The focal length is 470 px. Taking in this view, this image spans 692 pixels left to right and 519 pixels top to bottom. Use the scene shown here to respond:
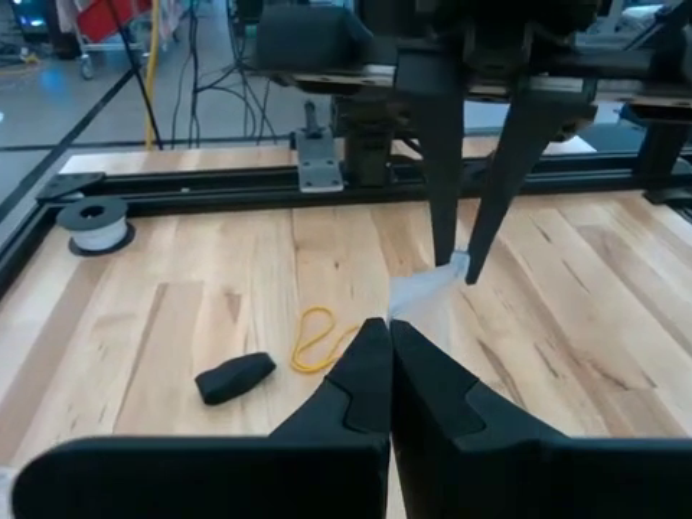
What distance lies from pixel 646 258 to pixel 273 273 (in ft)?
1.25

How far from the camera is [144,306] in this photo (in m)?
0.42

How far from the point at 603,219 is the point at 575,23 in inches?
17.36

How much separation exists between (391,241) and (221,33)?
3.46 metres

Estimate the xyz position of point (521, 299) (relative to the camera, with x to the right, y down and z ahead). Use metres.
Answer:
(0.161, 0.037, 0.429)

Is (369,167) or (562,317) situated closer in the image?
(562,317)

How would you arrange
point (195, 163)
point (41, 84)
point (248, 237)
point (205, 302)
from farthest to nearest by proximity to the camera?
point (41, 84) > point (195, 163) > point (248, 237) > point (205, 302)

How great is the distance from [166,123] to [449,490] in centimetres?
299.5

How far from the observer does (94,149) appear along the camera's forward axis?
2518 millimetres

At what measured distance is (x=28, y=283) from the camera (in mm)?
443

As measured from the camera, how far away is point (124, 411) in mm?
329

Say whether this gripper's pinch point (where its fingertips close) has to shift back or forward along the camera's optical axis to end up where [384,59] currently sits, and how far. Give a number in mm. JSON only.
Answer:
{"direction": "forward", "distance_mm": 77}

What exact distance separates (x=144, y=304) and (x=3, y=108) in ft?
11.36

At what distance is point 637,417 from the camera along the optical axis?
32.7 cm

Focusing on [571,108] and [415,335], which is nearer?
[415,335]

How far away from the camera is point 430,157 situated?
0.18m

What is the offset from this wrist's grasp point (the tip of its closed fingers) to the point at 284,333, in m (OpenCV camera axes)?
(-0.062, 0.042, 0.282)

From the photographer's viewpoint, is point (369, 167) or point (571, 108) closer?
point (571, 108)

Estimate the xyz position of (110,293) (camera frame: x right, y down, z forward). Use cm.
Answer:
(-21.9, 3.2, 43.2)

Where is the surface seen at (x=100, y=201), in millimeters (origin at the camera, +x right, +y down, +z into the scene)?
(-267, -63, 505)

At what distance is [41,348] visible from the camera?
0.38 m

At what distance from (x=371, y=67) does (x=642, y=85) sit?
101mm

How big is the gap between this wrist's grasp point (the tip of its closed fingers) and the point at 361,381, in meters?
0.04

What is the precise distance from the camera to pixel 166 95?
3068 mm

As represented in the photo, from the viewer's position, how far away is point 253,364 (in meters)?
0.34

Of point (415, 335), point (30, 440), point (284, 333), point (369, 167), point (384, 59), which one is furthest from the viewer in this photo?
point (369, 167)

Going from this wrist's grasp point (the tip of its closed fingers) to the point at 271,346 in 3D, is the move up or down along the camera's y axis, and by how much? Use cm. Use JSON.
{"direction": "down", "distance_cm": 5.1}
